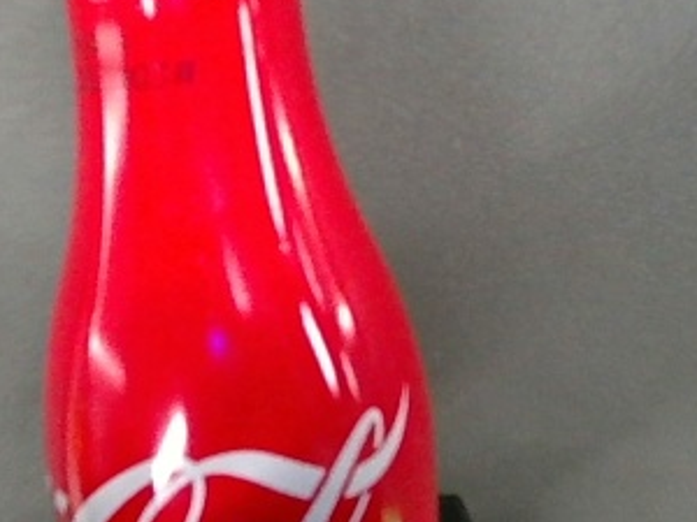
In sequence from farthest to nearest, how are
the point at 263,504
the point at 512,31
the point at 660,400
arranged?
the point at 660,400, the point at 512,31, the point at 263,504

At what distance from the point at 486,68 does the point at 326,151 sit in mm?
55

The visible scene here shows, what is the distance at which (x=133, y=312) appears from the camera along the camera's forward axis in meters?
0.10

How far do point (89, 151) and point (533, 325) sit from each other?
0.310 feet

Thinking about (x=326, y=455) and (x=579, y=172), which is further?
(x=579, y=172)

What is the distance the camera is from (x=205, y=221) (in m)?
0.10

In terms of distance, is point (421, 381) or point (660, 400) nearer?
point (421, 381)

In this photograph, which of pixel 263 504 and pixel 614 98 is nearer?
pixel 263 504

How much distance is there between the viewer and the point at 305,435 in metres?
0.10

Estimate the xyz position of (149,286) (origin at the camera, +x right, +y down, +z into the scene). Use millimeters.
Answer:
(-23, 3, 102)

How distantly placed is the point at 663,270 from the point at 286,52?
0.311ft

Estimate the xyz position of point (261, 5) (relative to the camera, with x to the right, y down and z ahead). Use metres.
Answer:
(-0.010, -0.030, 0.103)

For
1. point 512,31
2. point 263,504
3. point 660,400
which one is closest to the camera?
point 263,504

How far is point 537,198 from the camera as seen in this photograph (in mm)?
162

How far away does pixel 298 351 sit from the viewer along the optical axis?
0.341ft

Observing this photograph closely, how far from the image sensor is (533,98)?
15.7 centimetres

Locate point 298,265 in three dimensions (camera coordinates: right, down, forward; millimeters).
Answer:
(-6, 0, 105)

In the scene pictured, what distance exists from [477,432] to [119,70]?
0.10m

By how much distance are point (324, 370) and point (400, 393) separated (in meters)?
0.01

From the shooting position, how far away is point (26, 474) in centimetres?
16.7

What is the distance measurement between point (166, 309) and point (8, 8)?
72mm

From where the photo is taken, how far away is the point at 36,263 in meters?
0.16

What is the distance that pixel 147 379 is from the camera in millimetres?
103
